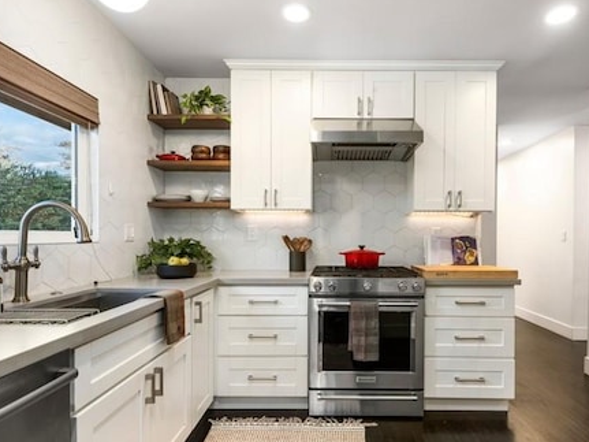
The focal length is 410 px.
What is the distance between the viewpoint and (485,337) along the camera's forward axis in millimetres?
2575

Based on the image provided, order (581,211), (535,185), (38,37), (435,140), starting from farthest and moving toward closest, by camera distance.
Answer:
1. (535,185)
2. (581,211)
3. (435,140)
4. (38,37)

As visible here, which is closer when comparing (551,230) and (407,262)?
(407,262)

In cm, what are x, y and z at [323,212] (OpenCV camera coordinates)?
(25, -6, 337)

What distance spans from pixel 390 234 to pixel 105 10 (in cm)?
241

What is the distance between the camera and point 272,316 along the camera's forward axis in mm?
2722

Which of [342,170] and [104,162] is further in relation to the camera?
[342,170]

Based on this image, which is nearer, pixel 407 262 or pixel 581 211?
pixel 407 262

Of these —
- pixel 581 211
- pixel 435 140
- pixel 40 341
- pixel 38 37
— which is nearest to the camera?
pixel 40 341

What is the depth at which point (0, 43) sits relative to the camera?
180cm

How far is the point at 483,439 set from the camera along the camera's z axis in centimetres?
225

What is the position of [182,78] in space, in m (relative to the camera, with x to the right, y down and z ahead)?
(-0.90, -1.16, 3.54)

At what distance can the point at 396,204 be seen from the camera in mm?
3318

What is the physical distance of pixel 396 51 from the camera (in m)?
2.88

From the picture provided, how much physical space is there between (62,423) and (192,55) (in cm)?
259

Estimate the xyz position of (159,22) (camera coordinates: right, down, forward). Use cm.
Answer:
(-81, -120, 265)

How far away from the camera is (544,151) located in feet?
16.8

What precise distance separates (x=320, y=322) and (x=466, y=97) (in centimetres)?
195

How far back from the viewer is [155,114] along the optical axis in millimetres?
3173

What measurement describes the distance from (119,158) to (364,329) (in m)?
1.90

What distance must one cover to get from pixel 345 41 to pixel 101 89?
1.54 m

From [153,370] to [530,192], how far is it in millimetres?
5440

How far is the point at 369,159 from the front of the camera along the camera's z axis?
3.25 metres
